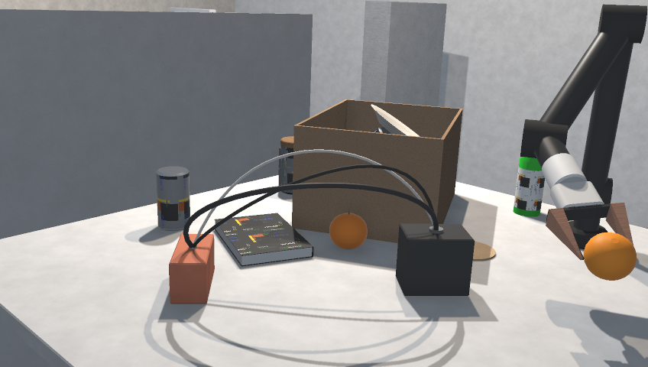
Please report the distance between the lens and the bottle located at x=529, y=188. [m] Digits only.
1.44
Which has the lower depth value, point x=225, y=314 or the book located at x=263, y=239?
point x=225, y=314
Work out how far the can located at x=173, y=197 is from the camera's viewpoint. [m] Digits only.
1.27
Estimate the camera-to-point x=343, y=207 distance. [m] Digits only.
1.29
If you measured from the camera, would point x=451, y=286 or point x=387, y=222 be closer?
point x=451, y=286
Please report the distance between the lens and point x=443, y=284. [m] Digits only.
1.04
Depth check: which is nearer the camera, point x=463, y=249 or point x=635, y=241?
point x=463, y=249
